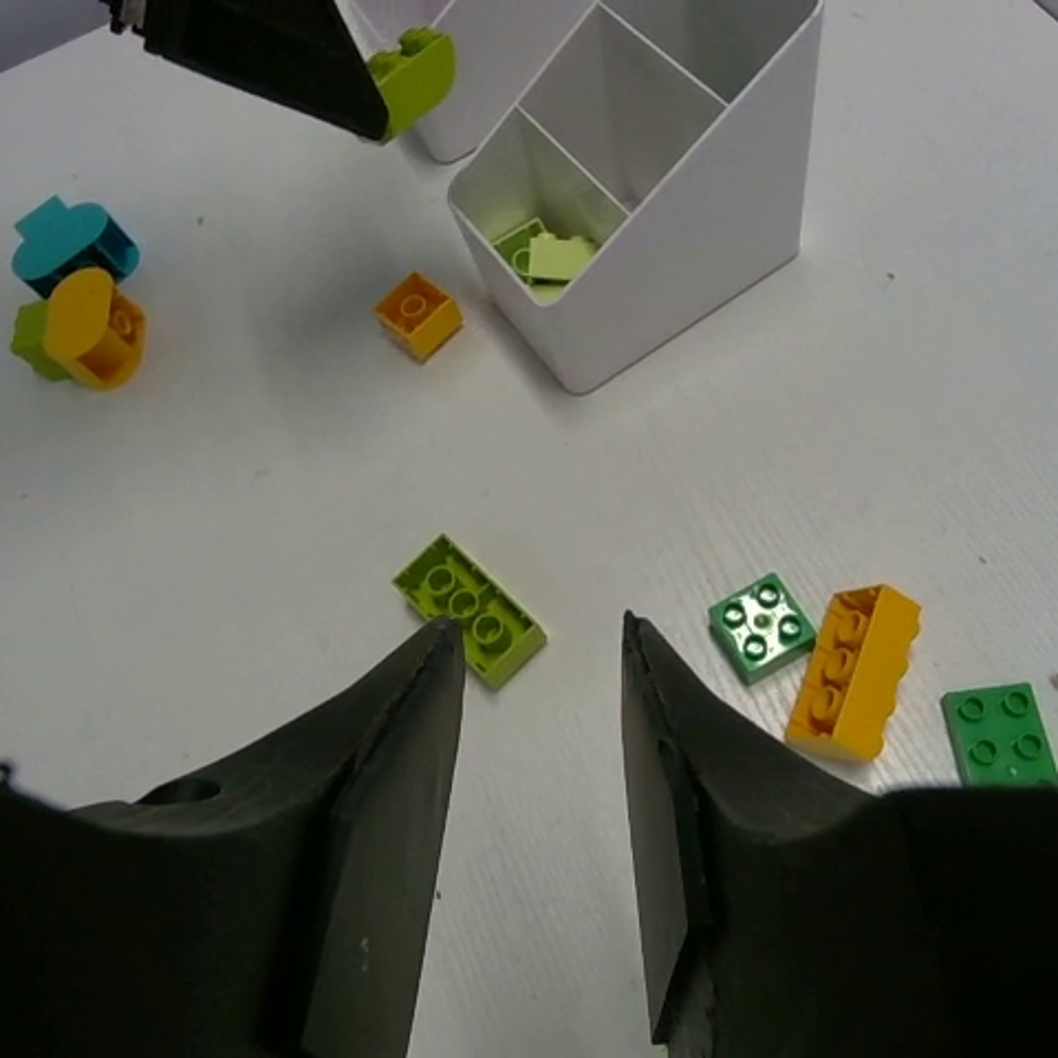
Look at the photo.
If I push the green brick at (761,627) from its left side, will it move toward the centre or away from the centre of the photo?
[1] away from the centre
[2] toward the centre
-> 1
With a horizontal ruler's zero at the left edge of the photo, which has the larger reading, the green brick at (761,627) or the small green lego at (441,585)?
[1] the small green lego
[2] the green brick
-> 2
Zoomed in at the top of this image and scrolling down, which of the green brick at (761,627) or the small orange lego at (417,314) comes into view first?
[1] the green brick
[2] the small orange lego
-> 2
